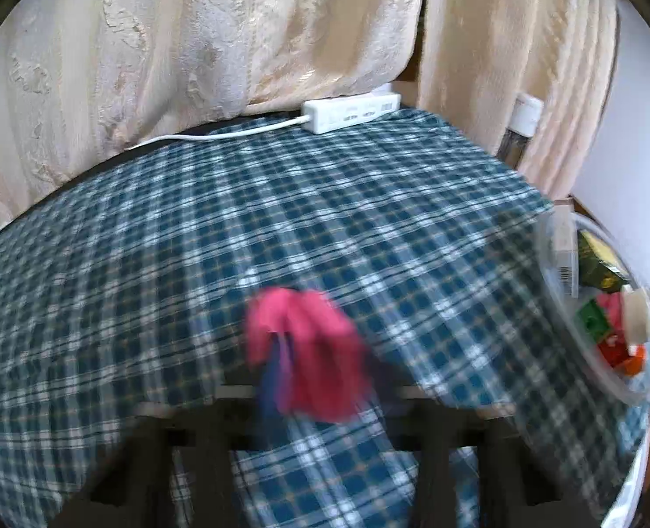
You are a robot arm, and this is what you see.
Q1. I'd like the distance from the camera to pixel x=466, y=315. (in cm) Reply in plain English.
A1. The depth of pixel x=466, y=315 is 16.6 cm.

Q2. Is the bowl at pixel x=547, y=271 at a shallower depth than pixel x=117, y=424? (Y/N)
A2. N.

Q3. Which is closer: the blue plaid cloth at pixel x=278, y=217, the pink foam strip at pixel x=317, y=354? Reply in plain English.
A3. Comparing the blue plaid cloth at pixel x=278, y=217 and the pink foam strip at pixel x=317, y=354, the smaller distance from the camera belongs to the pink foam strip.

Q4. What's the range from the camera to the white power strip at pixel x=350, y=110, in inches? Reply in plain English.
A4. The white power strip at pixel x=350, y=110 lies at roughly 13.8 in from the camera.

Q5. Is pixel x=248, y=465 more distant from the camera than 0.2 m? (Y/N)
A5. N.

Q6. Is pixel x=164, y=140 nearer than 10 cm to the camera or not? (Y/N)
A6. N.

